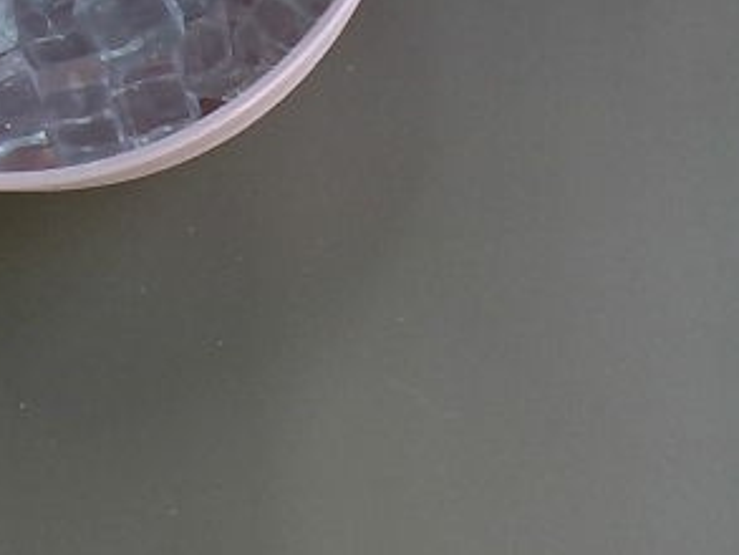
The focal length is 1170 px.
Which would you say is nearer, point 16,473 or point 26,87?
point 26,87

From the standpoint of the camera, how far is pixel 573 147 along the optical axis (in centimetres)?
36.9

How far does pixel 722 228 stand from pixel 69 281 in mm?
205

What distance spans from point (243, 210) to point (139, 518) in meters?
0.101

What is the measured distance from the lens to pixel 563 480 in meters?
0.354

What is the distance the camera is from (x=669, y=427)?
13.97 inches

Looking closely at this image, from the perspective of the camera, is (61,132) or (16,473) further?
(16,473)

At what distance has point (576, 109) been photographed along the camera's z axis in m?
0.370

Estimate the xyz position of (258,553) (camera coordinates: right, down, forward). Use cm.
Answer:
(-3.4, 8.6, 35.6)

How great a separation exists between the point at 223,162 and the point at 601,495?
158mm

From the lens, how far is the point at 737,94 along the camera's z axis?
0.368 m

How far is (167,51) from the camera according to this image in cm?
32.0

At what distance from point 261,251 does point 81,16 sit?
0.088 meters

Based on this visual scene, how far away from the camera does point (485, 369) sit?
14.19 inches

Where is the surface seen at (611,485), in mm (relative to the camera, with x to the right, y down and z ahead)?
(75, 64, 353)

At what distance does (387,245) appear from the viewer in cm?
36.8

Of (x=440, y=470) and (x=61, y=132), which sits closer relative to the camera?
(x=61, y=132)

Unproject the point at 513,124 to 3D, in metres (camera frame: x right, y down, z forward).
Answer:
(0.045, -0.047, 0.371)

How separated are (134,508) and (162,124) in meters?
0.121

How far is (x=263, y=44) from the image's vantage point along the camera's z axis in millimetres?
312

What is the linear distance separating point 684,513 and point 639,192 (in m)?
0.100
